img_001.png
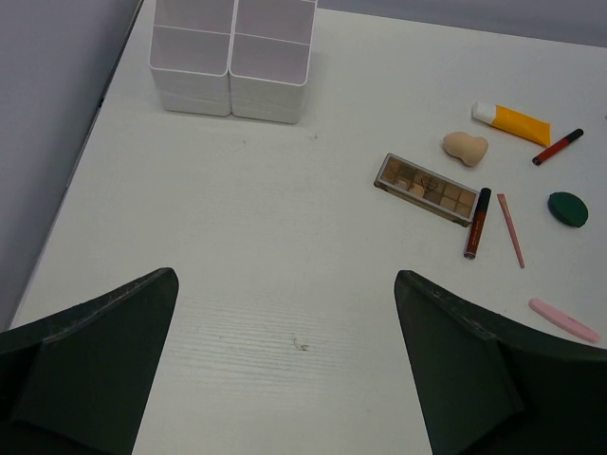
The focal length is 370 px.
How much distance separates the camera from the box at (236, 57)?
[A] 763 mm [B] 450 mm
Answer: B
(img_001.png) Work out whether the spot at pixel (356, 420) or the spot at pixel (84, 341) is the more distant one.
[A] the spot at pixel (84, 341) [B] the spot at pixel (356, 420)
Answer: B
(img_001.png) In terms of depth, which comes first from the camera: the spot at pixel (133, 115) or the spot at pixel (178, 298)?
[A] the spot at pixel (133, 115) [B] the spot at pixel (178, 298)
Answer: B
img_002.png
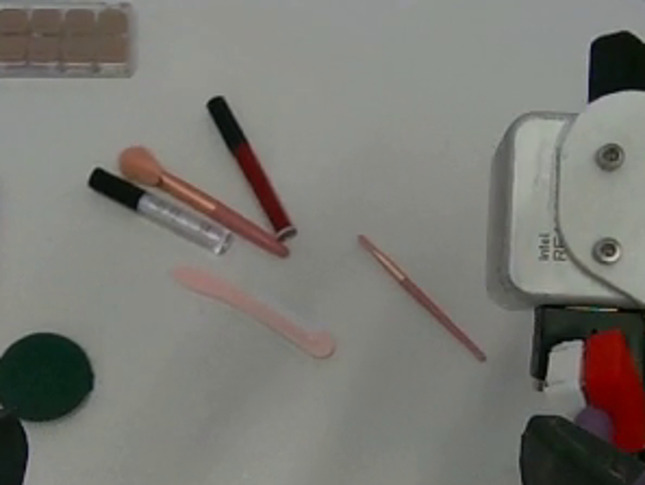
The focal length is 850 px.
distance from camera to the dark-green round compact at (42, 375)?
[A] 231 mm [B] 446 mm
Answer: B
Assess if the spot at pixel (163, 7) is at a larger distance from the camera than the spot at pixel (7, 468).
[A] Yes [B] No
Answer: A
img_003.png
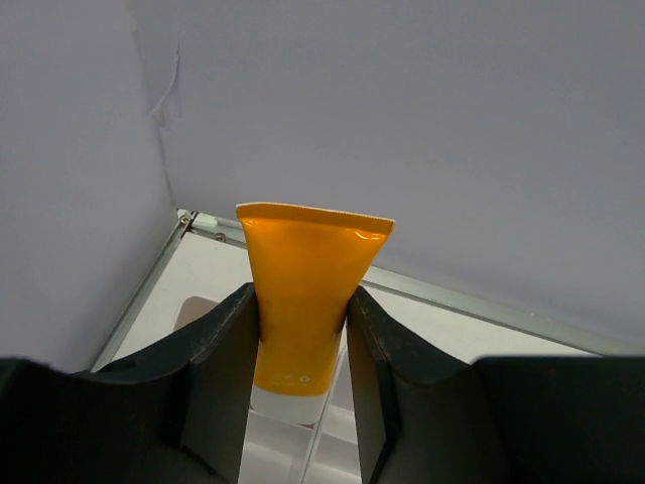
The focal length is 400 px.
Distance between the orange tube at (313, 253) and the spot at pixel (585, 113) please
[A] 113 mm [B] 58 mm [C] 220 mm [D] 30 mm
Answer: C
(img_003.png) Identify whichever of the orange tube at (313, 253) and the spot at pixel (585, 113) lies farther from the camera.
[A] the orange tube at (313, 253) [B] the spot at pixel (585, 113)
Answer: B
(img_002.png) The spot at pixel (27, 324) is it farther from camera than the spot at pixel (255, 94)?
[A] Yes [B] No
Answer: B
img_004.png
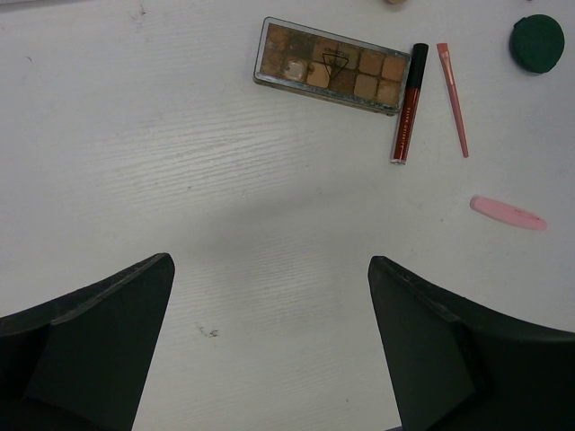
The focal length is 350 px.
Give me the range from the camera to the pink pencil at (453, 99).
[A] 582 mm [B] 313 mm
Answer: B
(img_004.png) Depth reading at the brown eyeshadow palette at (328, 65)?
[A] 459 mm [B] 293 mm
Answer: B
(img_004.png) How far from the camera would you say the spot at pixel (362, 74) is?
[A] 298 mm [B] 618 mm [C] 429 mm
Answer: A
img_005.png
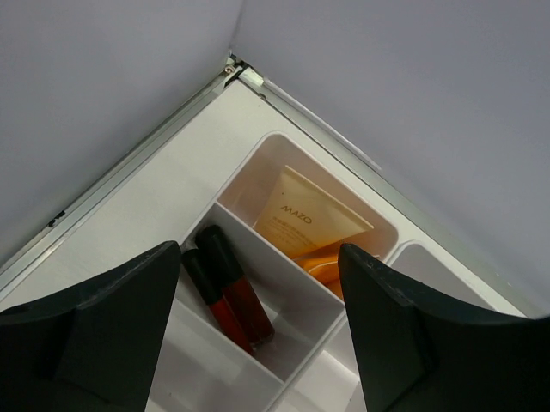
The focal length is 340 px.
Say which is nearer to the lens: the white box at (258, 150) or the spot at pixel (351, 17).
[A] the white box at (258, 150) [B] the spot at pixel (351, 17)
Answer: A
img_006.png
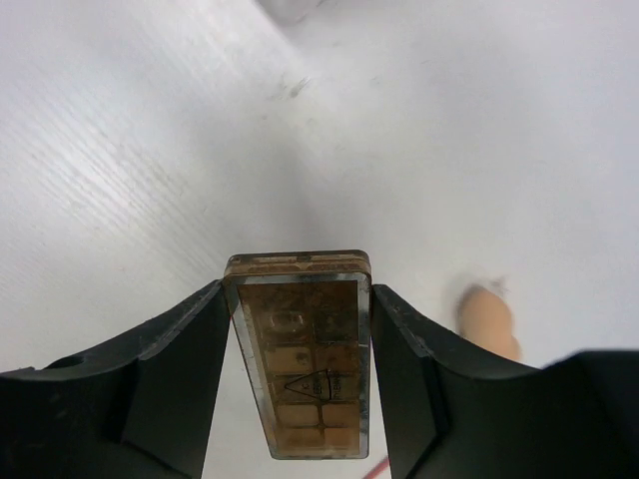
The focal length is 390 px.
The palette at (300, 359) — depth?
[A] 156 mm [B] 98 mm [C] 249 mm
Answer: A
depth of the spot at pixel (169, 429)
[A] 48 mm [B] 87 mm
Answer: B
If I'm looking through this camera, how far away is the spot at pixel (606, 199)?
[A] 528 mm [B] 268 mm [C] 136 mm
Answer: B
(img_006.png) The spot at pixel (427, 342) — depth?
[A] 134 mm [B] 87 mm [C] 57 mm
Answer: B
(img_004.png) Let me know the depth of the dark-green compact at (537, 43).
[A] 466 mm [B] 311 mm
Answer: B
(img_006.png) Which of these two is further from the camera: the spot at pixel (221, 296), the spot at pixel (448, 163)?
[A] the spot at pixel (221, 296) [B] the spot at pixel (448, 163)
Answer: B
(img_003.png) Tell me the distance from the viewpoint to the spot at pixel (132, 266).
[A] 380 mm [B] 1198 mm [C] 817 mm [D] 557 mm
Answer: A
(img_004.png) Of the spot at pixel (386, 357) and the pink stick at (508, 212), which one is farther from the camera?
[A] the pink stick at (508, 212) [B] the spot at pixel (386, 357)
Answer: A
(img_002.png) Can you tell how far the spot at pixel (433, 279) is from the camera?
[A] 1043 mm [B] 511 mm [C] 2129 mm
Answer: B
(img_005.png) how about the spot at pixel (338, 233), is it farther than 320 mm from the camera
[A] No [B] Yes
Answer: A
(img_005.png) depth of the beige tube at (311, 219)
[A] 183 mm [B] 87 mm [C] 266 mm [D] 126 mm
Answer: A
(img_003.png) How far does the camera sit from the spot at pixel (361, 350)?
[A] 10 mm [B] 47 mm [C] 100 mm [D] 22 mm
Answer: C
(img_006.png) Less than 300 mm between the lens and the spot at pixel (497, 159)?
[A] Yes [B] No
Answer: A
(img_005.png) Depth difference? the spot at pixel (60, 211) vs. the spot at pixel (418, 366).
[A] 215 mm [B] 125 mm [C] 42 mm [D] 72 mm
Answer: A
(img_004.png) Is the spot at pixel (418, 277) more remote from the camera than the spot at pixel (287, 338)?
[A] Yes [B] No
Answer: B
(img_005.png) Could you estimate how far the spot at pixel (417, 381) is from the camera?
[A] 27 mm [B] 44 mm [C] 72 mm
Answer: C
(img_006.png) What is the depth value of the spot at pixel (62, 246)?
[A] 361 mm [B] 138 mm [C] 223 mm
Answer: C
